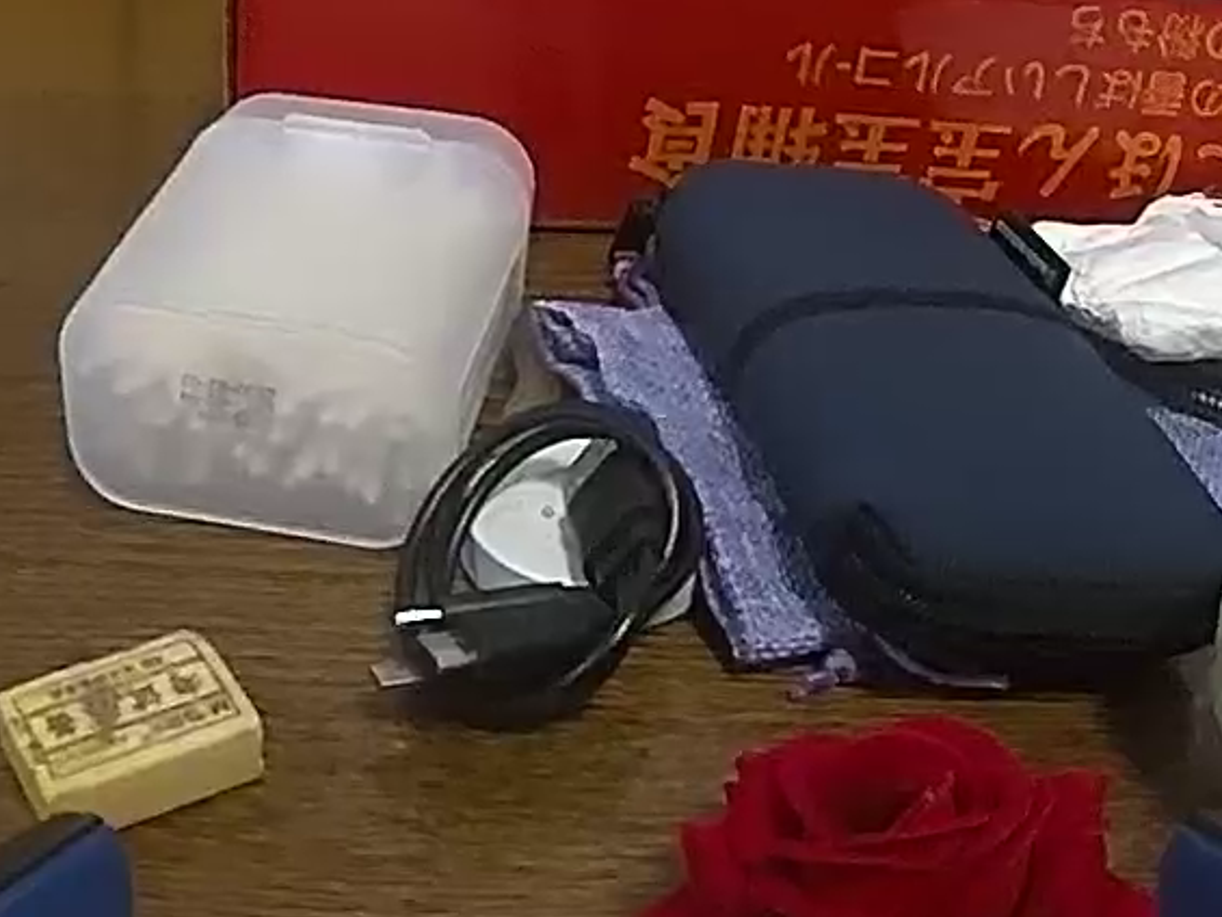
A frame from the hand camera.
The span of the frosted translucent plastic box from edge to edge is 2.6 inches.
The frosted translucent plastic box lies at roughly 9.4 inches from the camera.
